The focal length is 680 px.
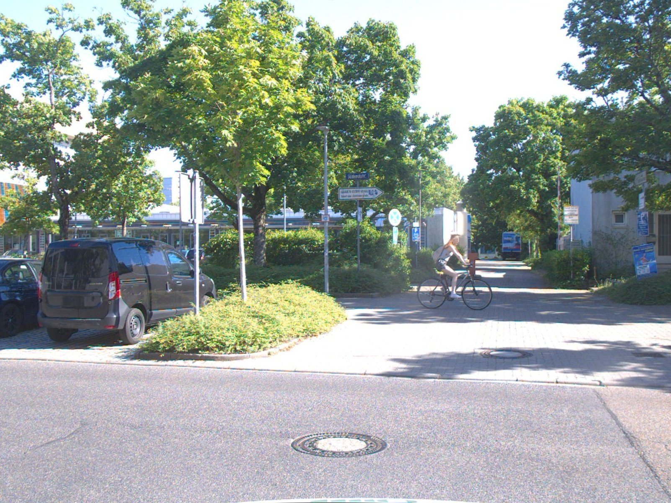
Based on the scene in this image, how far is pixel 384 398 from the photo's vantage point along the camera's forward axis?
737cm

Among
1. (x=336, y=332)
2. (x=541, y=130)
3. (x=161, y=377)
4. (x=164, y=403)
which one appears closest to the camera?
(x=164, y=403)

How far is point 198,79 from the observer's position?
11.2 meters

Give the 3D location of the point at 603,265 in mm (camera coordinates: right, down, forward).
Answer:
(10888, 539, 27621)

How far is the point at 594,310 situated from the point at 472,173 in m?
38.1

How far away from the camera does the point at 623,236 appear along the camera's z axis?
27.3 metres

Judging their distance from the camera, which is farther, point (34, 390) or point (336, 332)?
point (336, 332)

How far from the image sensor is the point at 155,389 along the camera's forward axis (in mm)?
7953

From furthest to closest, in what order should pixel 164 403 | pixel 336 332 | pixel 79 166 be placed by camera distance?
pixel 79 166, pixel 336 332, pixel 164 403

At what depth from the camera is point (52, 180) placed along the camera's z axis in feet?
80.0

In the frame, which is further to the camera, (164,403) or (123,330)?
(123,330)

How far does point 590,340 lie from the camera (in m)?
11.4

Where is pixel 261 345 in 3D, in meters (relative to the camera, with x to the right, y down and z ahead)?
(-1.18, 1.42, 10.74)

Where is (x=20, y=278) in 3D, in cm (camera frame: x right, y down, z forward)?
(-644, 54, 1378)

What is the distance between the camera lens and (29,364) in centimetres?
1010

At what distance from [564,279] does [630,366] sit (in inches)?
719

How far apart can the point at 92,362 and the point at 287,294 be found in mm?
4098

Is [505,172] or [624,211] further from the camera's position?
[505,172]

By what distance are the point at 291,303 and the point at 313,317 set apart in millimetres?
497

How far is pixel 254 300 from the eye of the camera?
40.5ft

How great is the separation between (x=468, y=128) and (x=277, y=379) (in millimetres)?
46314

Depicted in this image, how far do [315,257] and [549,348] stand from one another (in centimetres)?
1285

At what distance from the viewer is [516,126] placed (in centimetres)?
4888
